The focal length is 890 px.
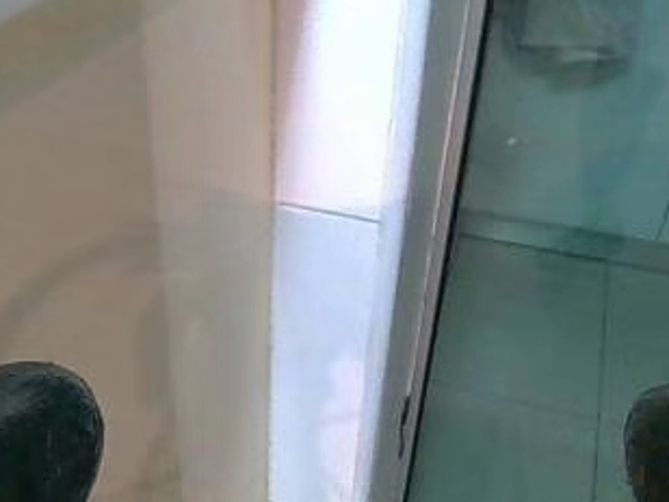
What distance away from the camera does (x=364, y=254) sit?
0.566 m

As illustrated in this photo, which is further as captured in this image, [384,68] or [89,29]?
[384,68]

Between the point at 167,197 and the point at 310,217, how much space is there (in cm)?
19.0

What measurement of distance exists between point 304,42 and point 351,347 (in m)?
0.214

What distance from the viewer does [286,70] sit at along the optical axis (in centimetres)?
50.9

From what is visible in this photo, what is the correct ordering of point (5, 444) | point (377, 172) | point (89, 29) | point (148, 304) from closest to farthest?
point (5, 444) < point (89, 29) < point (148, 304) < point (377, 172)

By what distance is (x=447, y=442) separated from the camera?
0.877 meters

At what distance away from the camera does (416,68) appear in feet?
1.644

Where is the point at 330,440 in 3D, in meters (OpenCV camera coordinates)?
(-0.004, 0.145, 0.664)

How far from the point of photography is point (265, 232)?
0.536 metres

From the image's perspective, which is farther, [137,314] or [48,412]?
[137,314]

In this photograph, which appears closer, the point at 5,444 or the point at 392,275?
the point at 5,444

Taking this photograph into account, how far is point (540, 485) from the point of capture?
0.870 m

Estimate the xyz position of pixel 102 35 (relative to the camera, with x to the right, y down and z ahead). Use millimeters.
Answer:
(-77, -71, 293)

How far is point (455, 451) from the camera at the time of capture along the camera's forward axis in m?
0.878

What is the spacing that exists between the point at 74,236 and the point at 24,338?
0.132 ft

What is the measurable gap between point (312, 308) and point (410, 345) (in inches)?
5.03

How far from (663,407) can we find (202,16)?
32.2 cm

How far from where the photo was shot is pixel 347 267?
0.575 m

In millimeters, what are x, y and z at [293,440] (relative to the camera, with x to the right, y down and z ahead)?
(-32, 147, 671)

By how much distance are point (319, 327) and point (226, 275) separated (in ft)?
0.450

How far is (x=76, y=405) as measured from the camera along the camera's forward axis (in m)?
0.095

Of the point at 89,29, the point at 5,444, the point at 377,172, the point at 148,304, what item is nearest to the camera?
the point at 5,444
